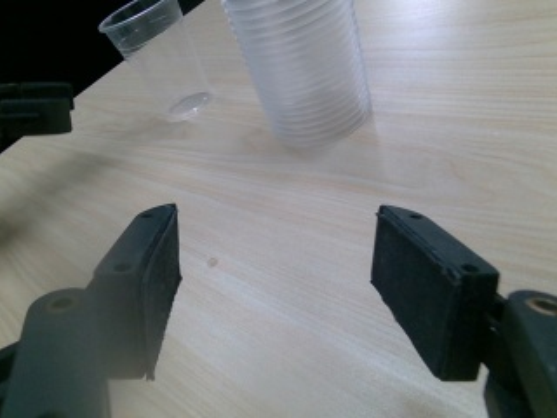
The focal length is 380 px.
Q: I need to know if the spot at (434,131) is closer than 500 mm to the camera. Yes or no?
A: Yes.
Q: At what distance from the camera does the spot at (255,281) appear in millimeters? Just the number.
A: 185
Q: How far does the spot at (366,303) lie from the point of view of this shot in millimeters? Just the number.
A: 159
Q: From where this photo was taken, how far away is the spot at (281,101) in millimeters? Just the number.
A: 231
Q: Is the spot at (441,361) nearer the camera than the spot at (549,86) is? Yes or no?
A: Yes.
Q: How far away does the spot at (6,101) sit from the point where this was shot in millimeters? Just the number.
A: 225
